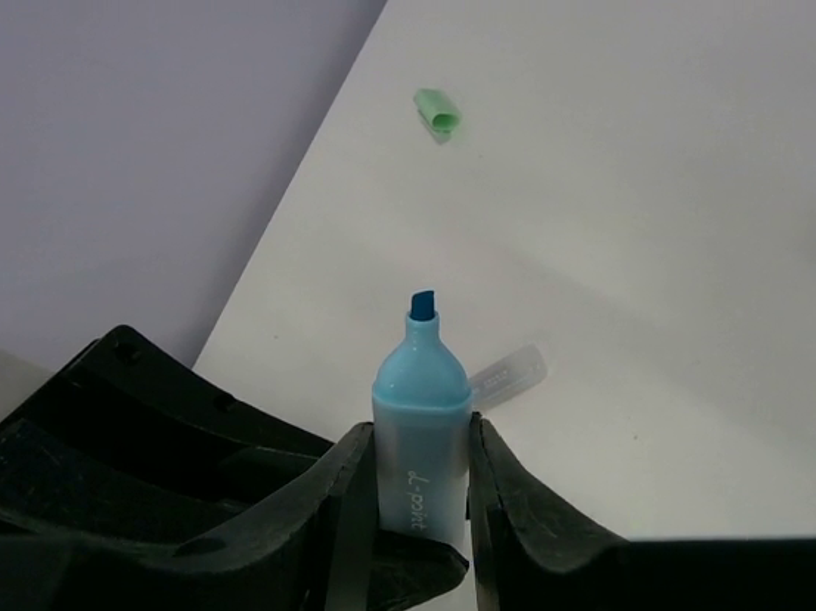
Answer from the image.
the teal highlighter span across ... 0.023 meters
